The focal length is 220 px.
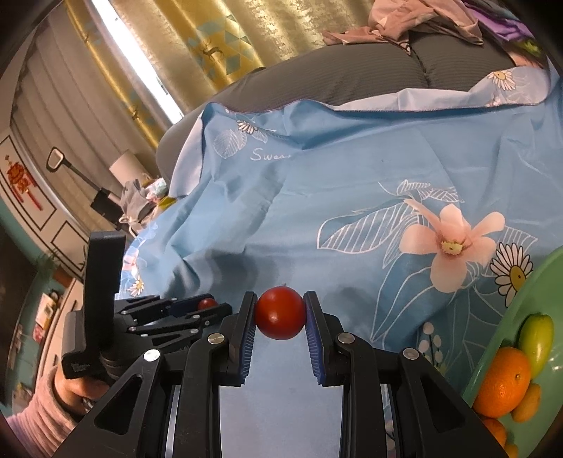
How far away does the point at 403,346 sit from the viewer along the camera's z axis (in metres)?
0.11

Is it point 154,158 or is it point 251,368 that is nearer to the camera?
point 251,368

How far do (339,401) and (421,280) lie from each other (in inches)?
4.02

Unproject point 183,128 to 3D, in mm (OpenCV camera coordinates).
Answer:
(-269, -315, 502)

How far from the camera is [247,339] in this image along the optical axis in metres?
0.09

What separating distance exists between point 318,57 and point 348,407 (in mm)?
529

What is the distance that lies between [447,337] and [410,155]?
0.25 meters

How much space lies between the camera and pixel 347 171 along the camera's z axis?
0.967 ft

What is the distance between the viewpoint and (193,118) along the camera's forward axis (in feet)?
1.59

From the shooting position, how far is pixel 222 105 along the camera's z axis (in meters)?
0.39

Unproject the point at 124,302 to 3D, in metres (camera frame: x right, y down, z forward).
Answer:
(-0.168, 0.066, 0.182)

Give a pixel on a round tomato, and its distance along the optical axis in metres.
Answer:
(280, 312), 0.103 metres

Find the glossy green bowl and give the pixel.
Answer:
(507, 331)

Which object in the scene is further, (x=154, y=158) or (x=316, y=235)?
(x=154, y=158)

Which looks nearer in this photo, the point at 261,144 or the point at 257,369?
the point at 257,369

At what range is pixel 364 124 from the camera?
351 mm

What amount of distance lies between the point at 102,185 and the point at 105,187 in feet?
0.10

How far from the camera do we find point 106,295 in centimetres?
10.5

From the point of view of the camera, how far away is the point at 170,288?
0.26 m
